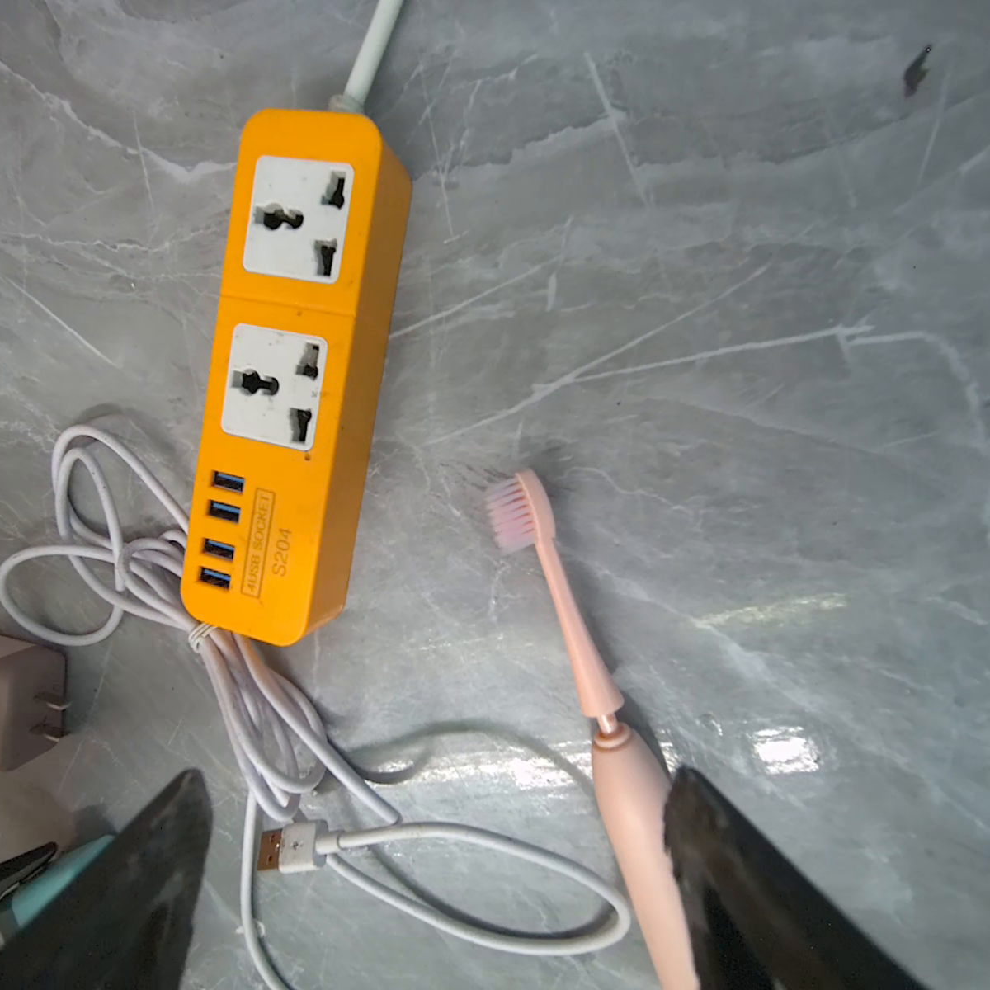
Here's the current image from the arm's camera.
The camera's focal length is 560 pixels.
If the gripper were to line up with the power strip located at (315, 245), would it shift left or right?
Left
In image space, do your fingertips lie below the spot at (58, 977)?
No
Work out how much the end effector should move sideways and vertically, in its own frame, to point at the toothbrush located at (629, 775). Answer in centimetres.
Right by 5.7 centimetres, down by 6.2 centimetres
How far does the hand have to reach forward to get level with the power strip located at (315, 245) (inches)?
Approximately 4.9 inches
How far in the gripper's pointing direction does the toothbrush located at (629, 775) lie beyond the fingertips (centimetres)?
Approximately 5.3 centimetres
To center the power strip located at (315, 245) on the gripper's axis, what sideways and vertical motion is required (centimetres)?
Left by 4.0 centimetres, up by 7.2 centimetres
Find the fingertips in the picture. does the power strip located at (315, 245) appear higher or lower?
Higher
